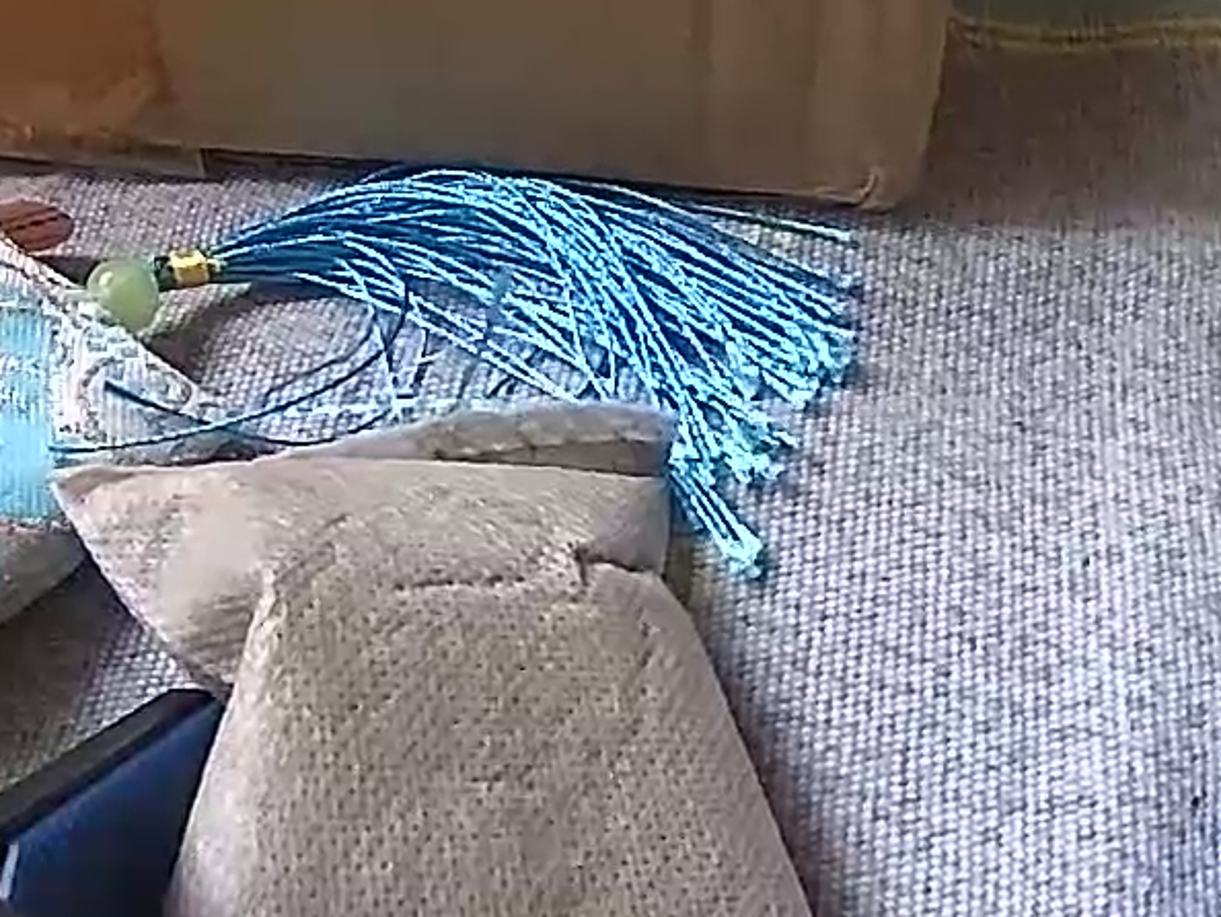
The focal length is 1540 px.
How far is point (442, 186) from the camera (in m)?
0.20
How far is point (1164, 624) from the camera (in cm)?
16.5
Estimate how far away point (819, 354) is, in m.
0.19
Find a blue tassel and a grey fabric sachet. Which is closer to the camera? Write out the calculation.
Blue tassel: at (500, 284), depth ≈ 19.2 cm
Grey fabric sachet: at (488, 870), depth ≈ 11.7 cm
Comparison: 11.7 < 19.2
Closer: grey fabric sachet
